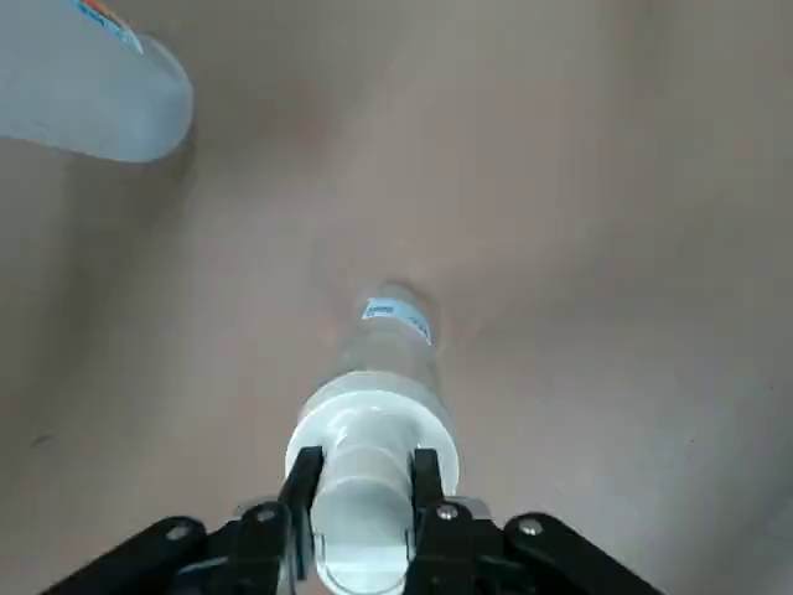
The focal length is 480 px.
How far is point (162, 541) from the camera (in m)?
0.099
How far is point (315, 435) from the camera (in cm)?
15.7
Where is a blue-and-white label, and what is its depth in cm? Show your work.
Position in the image: (381, 306)
Edge pixels: (368, 305), (429, 328)
Span in pixels = sqrt((429 - 368)^2 + (328 - 305)^2) = 65 px
True span: about 4.2 cm
Distance from the camera = focal length * true span / span in pixels = 480 * 4.2 / 65 = 31.0 cm
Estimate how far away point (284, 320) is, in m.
0.379
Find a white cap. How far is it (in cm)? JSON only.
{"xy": [369, 418], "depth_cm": 15.3}
